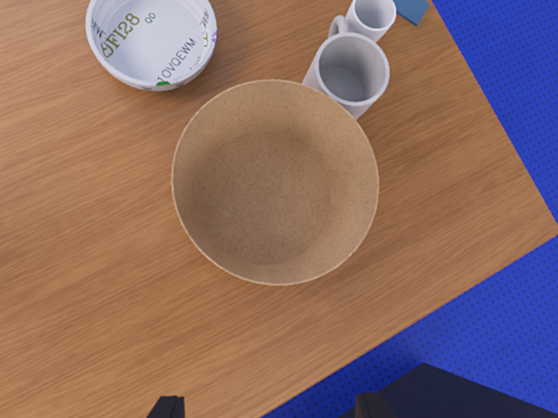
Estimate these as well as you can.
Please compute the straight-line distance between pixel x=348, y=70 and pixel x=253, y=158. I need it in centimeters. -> 15.0 cm.
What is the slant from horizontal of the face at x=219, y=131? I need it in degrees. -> 75°.
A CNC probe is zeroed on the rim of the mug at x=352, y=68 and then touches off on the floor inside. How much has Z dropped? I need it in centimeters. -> 6.3 cm.
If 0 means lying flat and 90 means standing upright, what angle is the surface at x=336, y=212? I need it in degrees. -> 74°.
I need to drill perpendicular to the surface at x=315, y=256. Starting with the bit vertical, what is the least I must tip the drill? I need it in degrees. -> 75°.
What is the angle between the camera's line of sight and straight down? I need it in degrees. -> 13°.
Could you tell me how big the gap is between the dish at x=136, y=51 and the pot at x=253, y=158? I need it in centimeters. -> 5.9 cm.
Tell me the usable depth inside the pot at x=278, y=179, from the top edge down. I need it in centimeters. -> 8.9 cm.
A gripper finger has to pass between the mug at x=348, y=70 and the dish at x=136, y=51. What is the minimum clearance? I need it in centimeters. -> 10.0 cm.
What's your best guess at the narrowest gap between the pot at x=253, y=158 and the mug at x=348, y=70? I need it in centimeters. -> 1.3 cm.
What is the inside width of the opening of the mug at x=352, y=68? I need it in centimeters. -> 6.9 cm.
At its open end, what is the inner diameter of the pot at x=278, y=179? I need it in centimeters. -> 18.0 cm.
